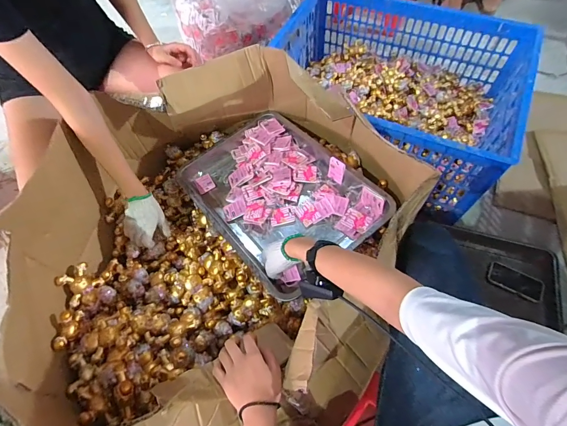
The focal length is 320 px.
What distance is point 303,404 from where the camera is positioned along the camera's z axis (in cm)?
55.6

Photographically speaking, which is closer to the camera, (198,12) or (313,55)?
(198,12)

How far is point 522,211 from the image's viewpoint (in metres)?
1.171

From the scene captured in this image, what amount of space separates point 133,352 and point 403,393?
51.4cm

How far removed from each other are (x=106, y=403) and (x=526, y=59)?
4.600 ft

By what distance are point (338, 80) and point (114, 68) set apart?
760mm

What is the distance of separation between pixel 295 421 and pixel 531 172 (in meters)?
1.191

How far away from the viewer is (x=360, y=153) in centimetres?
88.0

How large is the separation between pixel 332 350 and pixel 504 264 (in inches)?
32.07

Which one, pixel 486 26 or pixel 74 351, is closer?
pixel 74 351

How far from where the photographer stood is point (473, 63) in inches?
47.10

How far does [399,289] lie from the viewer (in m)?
0.396

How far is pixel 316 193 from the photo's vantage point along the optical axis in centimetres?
79.2

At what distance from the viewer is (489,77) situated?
1203 millimetres

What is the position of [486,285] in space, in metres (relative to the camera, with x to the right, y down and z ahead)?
(0.673, 0.241, 1.078)

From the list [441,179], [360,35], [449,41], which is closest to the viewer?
[441,179]

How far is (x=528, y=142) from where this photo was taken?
1.234 metres

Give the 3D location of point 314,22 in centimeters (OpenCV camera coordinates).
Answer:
(12.8, -77.6, 132.1)

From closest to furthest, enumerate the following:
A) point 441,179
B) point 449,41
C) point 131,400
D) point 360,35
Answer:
point 131,400, point 441,179, point 449,41, point 360,35

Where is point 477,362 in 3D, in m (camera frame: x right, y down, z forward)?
(0.167, 0.129, 0.279)

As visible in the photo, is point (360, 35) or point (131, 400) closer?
point (131, 400)

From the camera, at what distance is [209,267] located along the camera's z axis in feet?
2.494

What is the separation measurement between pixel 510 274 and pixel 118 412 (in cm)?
115.5
